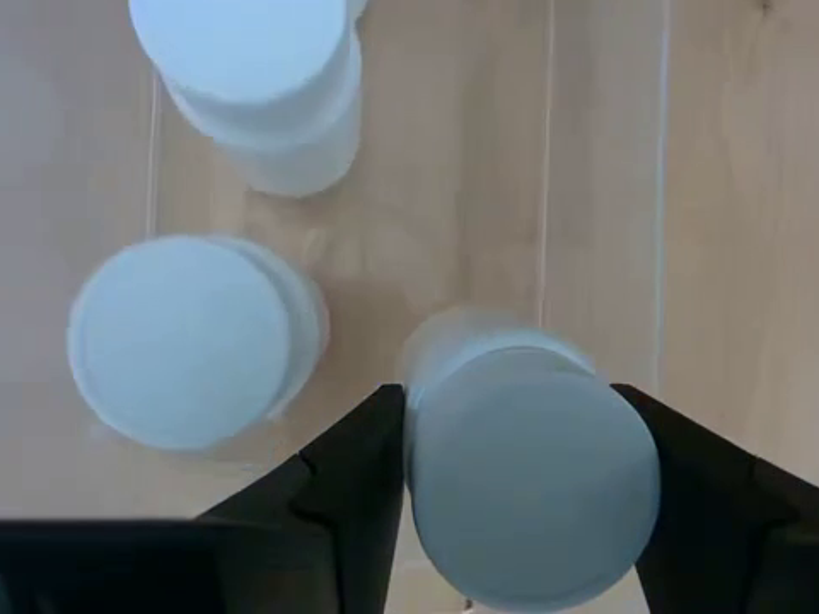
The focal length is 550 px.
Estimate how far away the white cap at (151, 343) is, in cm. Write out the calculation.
Real span: about 3.3 cm
Edge pixels: (69, 343), (290, 343)
Apparent span = 290 - 69 = 221 px
Depth = focal length * real span / apparent span = 550 * 3.3 / 221 = 8.2 cm
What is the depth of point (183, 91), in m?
0.091
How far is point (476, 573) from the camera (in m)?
0.074
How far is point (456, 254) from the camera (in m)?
0.174
